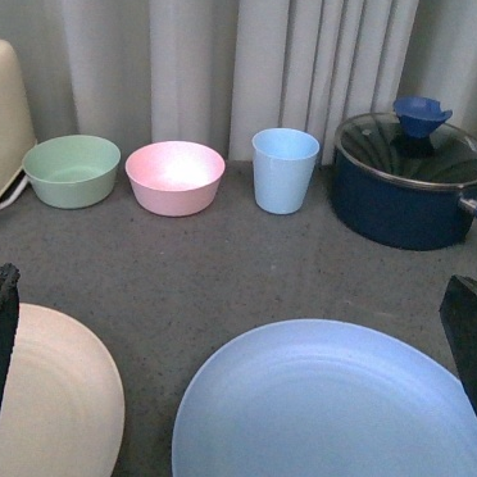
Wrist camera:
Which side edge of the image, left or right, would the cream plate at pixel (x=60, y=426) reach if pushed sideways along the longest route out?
Right.
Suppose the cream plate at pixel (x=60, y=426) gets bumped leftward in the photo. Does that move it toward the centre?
No.
